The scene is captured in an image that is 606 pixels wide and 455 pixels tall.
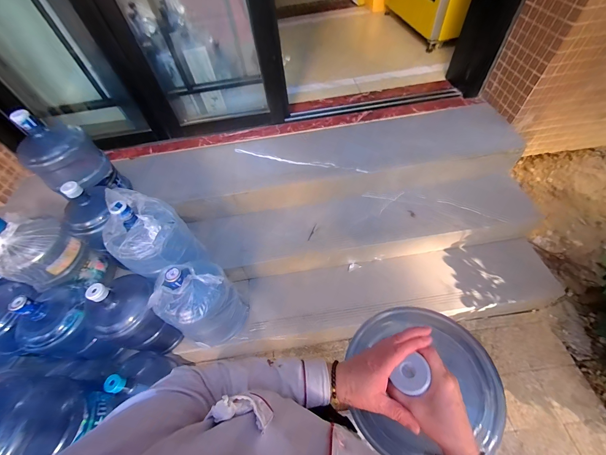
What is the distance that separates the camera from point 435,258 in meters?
1.33

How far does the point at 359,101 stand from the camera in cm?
167.9

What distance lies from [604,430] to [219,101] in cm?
242.2

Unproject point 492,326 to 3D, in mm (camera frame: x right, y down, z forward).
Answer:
(950, 494, 1324)

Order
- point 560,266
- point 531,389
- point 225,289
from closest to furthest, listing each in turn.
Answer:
1. point 225,289
2. point 531,389
3. point 560,266

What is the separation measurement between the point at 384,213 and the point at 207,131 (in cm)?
115.7

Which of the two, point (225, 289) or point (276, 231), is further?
point (276, 231)

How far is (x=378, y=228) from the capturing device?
1389 millimetres

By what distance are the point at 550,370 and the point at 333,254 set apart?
3.645 ft

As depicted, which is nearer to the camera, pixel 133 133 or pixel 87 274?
pixel 87 274

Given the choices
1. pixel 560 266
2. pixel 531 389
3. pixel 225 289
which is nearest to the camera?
pixel 225 289

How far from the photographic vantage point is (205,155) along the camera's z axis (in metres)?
1.56

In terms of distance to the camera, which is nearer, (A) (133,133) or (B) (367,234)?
(B) (367,234)

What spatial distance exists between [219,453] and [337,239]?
1212 mm

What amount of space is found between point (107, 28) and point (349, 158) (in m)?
1.33

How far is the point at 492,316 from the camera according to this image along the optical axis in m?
1.35

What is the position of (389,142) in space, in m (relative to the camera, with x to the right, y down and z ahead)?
(0.481, -0.471, 1.475)

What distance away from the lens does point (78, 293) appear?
3.778ft

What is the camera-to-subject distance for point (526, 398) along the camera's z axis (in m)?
1.14

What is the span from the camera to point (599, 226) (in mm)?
1445

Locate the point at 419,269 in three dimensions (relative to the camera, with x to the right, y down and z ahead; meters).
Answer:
(0.587, 0.213, 1.325)

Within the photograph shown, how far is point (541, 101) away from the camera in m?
1.28

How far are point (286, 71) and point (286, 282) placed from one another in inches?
83.42
